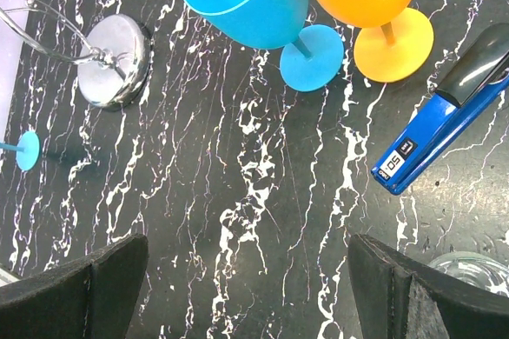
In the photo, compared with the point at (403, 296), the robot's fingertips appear higher.
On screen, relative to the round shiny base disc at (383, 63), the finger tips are lower.
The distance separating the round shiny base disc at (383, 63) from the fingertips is 271 mm.
